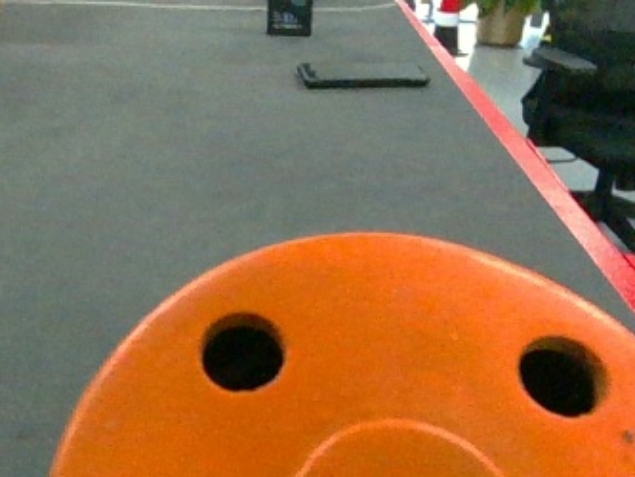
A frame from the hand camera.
(1) For this image, determine the depth of the spot at pixel column 410, row 220. Use m. Just the number.
Solution: 0.698
(2) For this image, determine the depth of the spot at pixel column 2, row 237. Use m. Just the number.
Solution: 0.610
(3) For this image, determine the depth of the spot at pixel column 180, row 82. Use m. Just the number.
Solution: 1.027
(4) For this image, determine the depth of the spot at pixel column 517, row 405. Use m. Just the number.
Solution: 0.074
